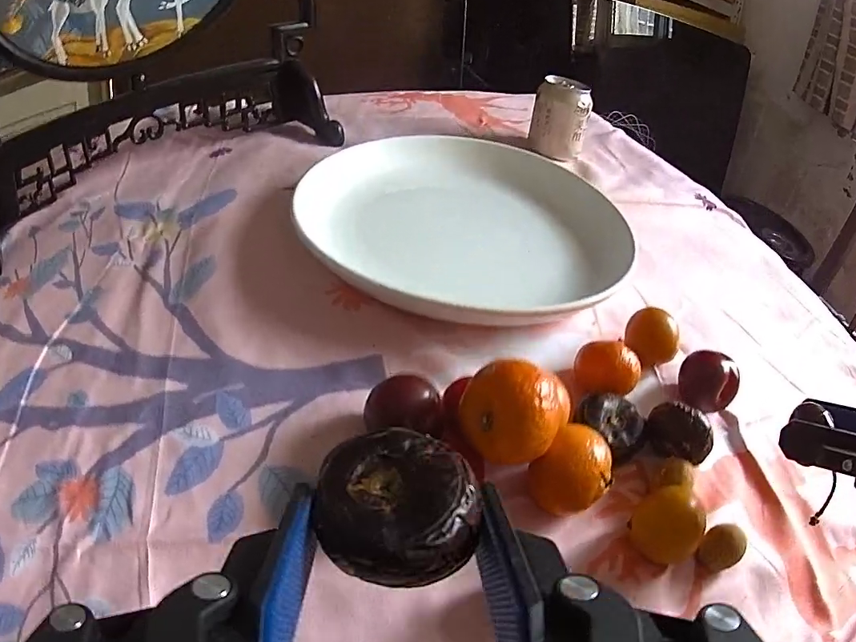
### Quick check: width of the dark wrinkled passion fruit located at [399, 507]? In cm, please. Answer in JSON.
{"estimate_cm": 3.7}

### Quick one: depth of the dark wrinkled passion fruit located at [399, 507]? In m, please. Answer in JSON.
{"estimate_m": 0.103}

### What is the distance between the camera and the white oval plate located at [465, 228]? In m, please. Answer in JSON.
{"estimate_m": 0.369}

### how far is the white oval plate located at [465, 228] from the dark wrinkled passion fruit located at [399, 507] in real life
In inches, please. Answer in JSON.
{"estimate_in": 12.0}

